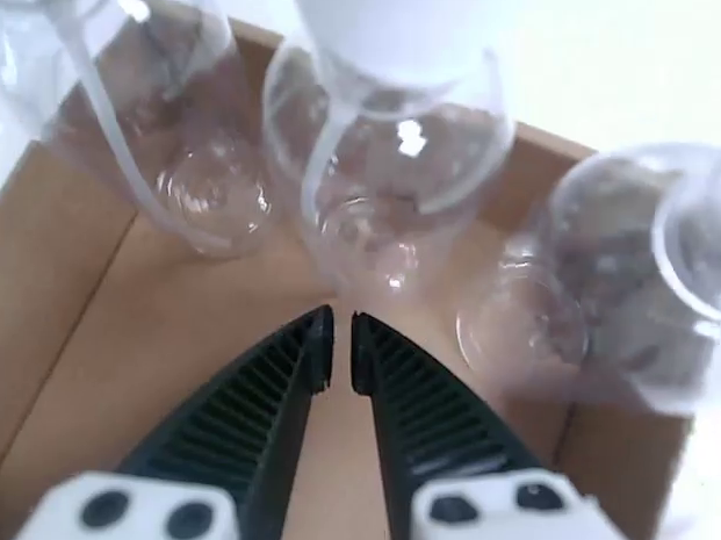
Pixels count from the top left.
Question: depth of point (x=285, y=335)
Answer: 126 mm

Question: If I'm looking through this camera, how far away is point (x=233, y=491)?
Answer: 83 mm

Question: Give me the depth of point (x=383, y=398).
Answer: 107 mm

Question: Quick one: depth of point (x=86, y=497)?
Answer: 75 mm

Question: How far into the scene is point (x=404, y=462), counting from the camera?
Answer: 89 mm

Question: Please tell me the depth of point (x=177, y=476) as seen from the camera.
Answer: 84 mm

